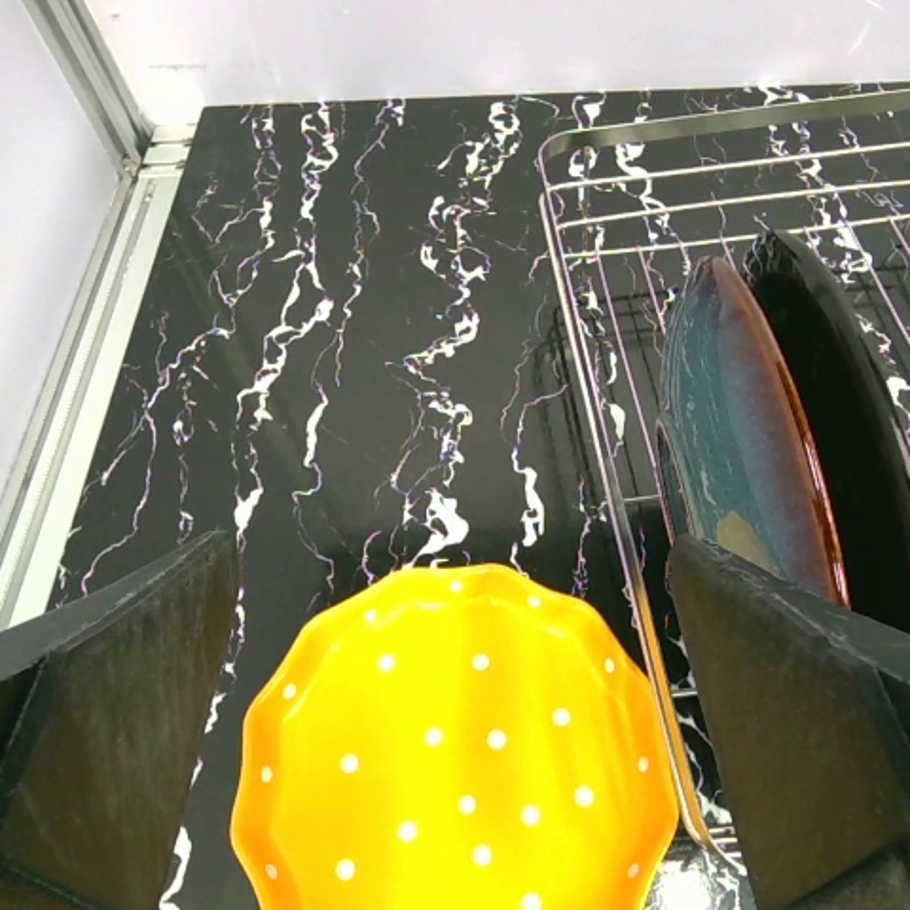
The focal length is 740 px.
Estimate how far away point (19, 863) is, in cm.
7.5
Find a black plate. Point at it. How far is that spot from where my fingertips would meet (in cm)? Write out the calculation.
Where the fingertips would meet: pixel (459, 558), depth ≈ 14.9 cm
Black plate: pixel (810, 313), depth ≈ 22.7 cm
Forward = object depth - fingertip depth = 22.7 - 14.9 = 7.8 cm
Right of the fingertips ≈ 10.7 cm
Down from the fingertips ≈ -6.5 cm
Total distance = sqrt(forward^2 + right^2 + down^2) = sqrt(7.8^2 + 10.7^2 + (-6.5)^2) = 14.8 cm
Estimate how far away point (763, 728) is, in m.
0.105
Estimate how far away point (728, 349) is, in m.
0.241
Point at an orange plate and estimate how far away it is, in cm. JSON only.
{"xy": [455, 747], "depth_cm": 34.4}
